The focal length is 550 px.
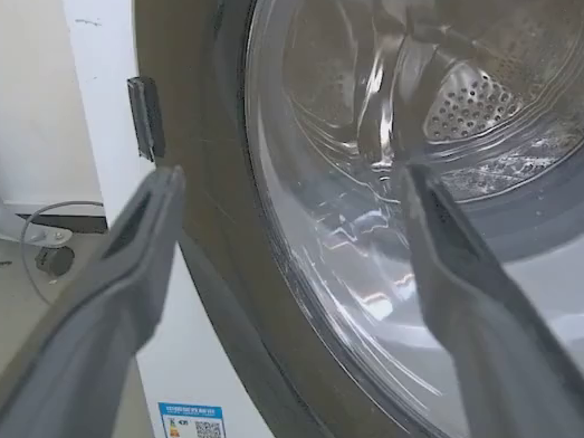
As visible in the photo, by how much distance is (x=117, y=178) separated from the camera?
0.45 metres

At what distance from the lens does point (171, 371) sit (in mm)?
566

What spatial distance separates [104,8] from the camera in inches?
15.06

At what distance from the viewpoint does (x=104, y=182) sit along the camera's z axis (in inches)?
18.00

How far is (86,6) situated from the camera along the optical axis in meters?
0.38

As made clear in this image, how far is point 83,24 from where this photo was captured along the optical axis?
39.1cm

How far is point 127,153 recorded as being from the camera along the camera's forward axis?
439mm
